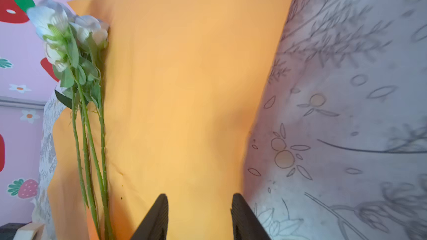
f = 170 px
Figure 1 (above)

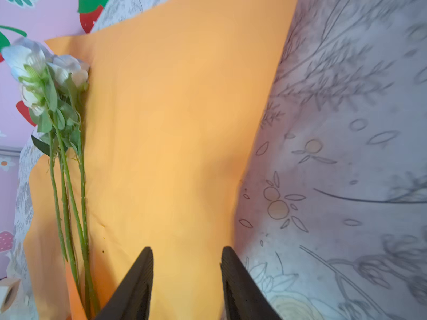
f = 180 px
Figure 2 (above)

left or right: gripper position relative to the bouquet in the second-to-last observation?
right
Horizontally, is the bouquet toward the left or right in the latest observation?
left
